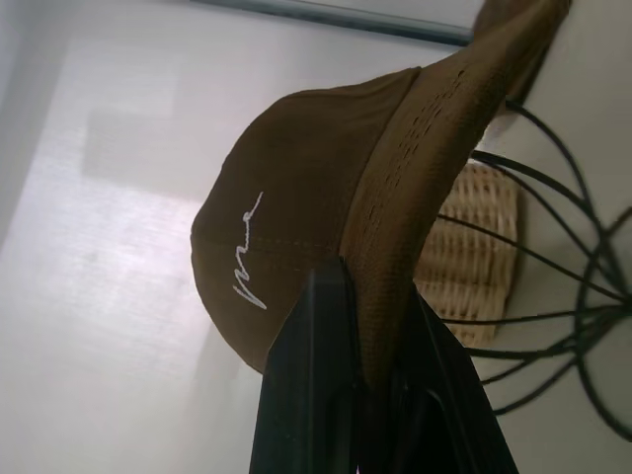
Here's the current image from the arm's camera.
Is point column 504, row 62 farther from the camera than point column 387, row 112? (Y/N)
N
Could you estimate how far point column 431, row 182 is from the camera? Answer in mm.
69 millimetres
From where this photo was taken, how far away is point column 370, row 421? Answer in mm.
63 millimetres
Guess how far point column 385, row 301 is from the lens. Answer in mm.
66 millimetres
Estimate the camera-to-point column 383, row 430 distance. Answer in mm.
64 millimetres
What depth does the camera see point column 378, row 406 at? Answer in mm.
64 millimetres
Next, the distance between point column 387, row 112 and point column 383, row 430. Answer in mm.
105 millimetres
